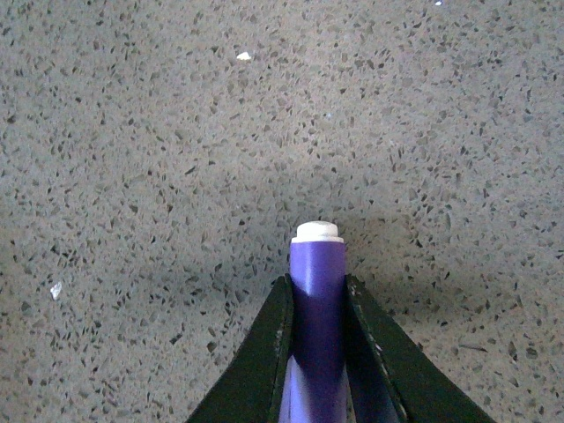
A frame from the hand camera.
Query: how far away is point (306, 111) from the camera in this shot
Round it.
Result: Approximately 12cm.
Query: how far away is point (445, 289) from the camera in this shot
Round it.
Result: Approximately 11cm.
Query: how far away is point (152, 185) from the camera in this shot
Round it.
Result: Approximately 11cm.
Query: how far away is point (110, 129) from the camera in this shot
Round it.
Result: Approximately 12cm.
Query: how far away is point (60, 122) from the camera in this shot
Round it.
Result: Approximately 12cm.
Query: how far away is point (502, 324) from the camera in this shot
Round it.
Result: Approximately 11cm.
